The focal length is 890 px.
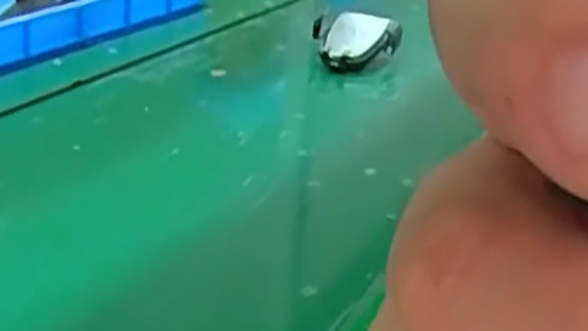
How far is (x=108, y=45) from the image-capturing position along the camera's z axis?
0.929 m

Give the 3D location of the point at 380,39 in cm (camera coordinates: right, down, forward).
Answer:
(9.0, -13.3, 93.4)

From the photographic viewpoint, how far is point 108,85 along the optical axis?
0.830 meters

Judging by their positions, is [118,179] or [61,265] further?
[118,179]

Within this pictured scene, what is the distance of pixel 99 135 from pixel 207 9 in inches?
15.10

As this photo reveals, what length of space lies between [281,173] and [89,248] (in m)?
0.186

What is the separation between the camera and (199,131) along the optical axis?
0.756 metres

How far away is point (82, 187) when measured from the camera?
65.0 cm

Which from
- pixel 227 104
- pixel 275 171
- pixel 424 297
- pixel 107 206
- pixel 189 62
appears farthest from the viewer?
pixel 189 62

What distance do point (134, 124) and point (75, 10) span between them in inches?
7.11

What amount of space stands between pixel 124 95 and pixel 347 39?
25.8 cm

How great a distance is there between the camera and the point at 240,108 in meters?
0.795

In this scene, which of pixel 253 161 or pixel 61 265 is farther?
pixel 253 161

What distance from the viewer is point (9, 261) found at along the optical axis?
547 millimetres

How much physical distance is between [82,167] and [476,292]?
0.607 meters

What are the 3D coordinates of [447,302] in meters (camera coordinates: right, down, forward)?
(0.017, 0.016, 0.103)

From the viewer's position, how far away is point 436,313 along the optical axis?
0.341 feet

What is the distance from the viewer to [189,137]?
0.746 m

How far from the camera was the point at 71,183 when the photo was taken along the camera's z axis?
0.650 meters

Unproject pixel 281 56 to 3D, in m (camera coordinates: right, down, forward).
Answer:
(-0.014, -0.117, 0.953)

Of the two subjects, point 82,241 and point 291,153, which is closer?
point 82,241

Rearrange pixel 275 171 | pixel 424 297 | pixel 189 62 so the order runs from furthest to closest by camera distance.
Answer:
pixel 189 62 → pixel 275 171 → pixel 424 297

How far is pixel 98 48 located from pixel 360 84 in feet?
0.896
